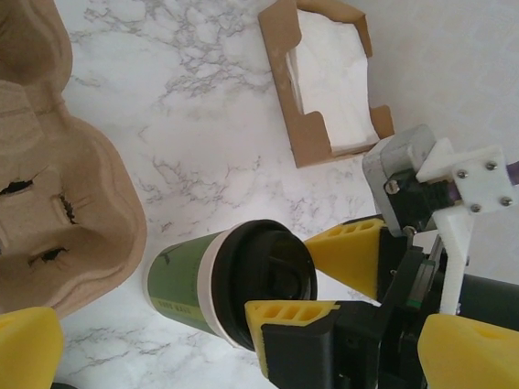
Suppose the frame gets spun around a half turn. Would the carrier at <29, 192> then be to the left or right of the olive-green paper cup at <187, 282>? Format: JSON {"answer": "right"}
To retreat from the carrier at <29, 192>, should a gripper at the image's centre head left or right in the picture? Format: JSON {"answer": "right"}
